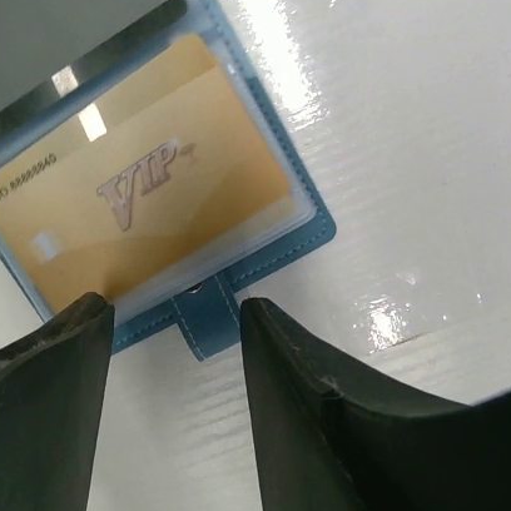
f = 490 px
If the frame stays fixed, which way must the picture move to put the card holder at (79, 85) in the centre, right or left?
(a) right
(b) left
(a)
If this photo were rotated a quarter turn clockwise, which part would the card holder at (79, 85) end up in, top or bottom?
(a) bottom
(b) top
(b)
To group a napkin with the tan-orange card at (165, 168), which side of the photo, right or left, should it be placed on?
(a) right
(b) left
(b)
